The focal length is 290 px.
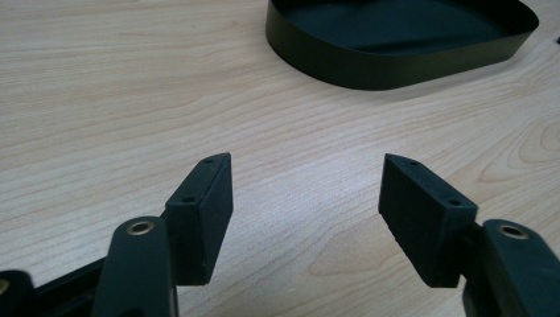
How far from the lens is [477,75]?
10.28 inches

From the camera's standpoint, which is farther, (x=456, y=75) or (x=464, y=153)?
(x=456, y=75)

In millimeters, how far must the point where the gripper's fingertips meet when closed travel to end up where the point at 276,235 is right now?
41

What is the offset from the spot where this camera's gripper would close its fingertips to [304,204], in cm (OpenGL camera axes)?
(0.3, -1.7, -3.9)

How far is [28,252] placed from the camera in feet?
0.391

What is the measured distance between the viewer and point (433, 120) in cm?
21.1

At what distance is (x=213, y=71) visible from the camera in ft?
0.694

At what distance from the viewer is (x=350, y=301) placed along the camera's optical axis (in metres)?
0.125

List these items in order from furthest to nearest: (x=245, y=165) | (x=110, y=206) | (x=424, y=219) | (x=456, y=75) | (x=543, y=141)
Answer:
1. (x=456, y=75)
2. (x=543, y=141)
3. (x=245, y=165)
4. (x=110, y=206)
5. (x=424, y=219)

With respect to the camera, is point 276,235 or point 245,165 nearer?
point 276,235

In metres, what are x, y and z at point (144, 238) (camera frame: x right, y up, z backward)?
(-0.029, -0.017, -0.061)

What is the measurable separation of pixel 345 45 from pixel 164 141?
0.602 feet

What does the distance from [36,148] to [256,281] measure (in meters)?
0.136

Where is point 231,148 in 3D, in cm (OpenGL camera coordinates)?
(-2.8, 0.6, -16.9)

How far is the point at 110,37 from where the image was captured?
0.221 meters

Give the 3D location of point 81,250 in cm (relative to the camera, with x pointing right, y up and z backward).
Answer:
(-8.6, -4.0, -12.3)

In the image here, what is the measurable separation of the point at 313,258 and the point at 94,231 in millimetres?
101

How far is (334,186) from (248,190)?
0.048 meters

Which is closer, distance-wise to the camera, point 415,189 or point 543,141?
point 415,189

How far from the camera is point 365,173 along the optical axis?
17.1 cm

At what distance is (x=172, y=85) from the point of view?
196 mm

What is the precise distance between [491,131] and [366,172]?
11.8 cm

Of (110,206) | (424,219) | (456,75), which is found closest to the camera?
(424,219)

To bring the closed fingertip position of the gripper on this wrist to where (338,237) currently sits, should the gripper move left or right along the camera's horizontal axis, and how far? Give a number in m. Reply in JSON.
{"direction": "right", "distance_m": 0.020}

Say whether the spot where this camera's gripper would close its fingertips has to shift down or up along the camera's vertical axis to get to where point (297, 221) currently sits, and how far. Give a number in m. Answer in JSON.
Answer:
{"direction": "down", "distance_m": 0.024}

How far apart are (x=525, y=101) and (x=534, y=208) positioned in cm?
12.4

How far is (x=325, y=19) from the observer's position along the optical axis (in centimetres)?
28.8
